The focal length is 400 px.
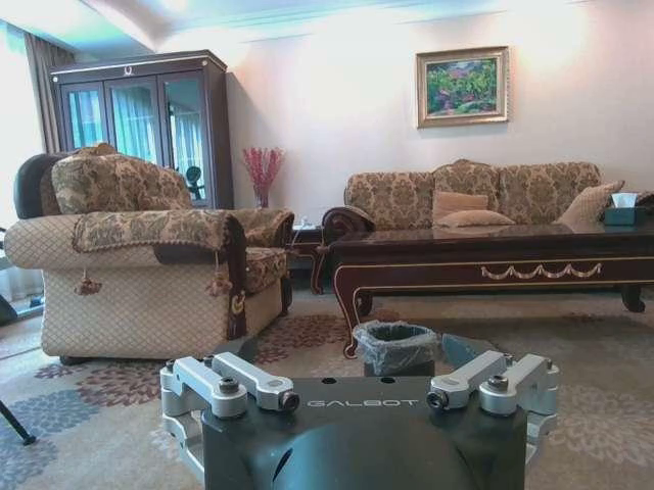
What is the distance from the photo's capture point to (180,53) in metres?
3.48

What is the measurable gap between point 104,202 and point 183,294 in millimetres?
560

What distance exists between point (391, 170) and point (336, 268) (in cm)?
226.9

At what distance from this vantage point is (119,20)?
347.1 centimetres

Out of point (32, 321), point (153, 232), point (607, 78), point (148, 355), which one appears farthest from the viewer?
point (607, 78)

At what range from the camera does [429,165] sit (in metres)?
3.71

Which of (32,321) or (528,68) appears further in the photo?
(528,68)

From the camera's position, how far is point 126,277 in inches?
67.13

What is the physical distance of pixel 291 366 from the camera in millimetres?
1713

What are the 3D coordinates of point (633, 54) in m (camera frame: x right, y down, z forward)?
(2.580, -1.658, 3.381)

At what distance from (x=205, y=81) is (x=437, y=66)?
2.08 metres

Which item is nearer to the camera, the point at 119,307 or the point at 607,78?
the point at 119,307

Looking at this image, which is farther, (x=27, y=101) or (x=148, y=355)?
(x=27, y=101)

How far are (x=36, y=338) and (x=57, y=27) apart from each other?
2.82 meters

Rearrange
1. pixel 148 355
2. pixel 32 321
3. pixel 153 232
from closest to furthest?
pixel 153 232 → pixel 148 355 → pixel 32 321

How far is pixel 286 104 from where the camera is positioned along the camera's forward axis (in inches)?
152.01

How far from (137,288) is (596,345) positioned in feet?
6.64

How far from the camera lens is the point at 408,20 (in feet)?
11.91

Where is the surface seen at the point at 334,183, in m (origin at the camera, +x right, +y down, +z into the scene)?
(0.060, -0.640, 3.851)

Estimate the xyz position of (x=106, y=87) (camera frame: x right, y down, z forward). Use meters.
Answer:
(-2.048, -1.508, 3.691)

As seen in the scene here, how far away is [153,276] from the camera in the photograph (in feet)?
5.53

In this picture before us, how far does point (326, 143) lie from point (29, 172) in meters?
2.58

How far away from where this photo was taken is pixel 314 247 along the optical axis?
3.09 metres
